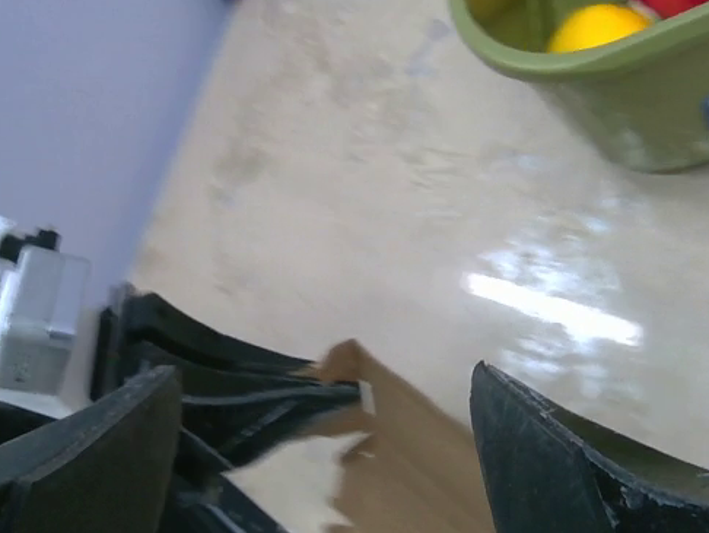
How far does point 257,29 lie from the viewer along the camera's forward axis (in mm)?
717

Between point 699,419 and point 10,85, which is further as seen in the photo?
point 10,85

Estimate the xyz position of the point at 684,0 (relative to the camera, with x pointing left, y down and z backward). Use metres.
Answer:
(-0.166, -0.133, -0.304)

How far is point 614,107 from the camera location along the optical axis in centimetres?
28.3

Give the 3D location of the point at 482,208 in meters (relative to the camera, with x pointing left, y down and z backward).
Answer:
(-0.097, -0.044, -0.447)

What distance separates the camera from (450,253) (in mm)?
453

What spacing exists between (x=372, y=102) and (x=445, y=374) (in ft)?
0.893

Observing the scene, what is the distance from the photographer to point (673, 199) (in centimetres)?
36.6

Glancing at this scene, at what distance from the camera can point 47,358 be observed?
0.198 metres

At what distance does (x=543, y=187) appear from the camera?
0.422 meters

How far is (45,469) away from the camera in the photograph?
0.252ft

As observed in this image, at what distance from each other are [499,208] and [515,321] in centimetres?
8.9

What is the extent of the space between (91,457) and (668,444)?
332 millimetres

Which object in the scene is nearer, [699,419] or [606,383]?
[699,419]

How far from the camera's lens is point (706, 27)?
0.222 meters

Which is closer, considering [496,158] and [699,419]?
[699,419]

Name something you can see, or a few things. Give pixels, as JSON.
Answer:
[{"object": "paper box", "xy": [434, 489]}]

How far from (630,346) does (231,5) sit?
2.184 ft
